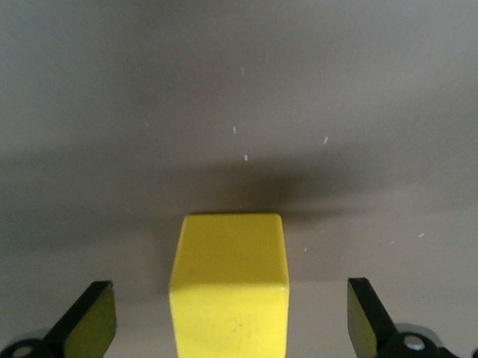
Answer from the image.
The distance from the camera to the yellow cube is 7 in.
